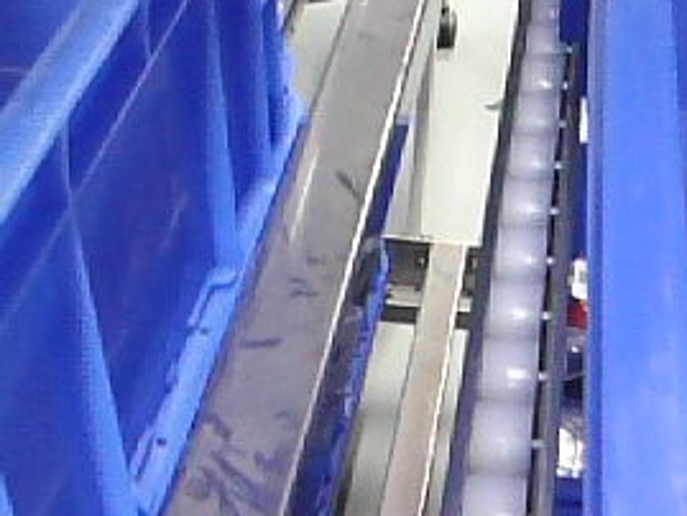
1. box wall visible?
Yes.
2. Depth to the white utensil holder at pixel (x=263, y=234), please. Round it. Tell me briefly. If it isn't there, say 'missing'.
missing
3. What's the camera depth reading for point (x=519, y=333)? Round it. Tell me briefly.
About 51 cm.
